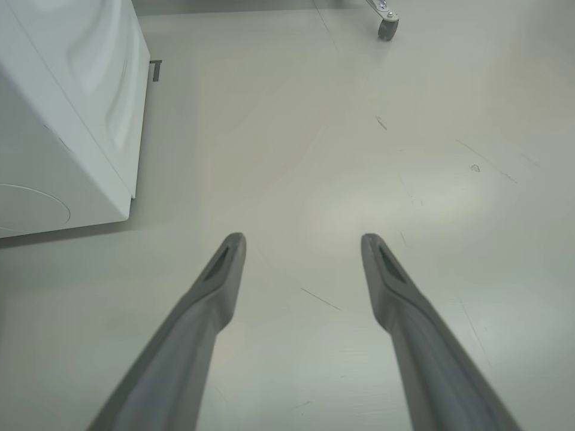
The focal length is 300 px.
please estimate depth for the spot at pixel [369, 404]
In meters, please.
0.32m
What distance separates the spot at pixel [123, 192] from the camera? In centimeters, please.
41cm
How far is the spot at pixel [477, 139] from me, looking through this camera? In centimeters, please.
59cm
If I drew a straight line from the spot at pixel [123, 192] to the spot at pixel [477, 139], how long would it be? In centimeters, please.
65cm
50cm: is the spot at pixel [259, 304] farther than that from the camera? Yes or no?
No
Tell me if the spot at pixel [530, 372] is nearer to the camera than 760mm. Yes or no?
Yes
